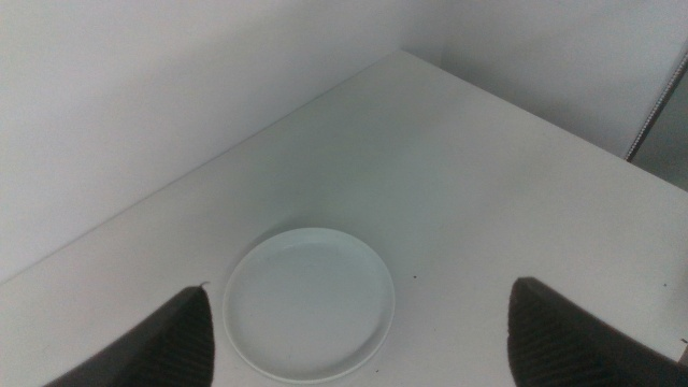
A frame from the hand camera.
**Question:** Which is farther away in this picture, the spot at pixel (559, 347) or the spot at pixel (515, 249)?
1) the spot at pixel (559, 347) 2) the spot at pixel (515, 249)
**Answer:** 2) the spot at pixel (515, 249)

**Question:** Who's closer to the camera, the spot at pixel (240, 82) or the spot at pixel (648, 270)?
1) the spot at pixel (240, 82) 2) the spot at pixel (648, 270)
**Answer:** 2) the spot at pixel (648, 270)

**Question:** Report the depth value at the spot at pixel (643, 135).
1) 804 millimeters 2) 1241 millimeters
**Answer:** 1) 804 millimeters

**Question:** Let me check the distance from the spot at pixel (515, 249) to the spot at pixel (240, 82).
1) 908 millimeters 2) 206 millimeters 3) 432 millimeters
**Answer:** 3) 432 millimeters

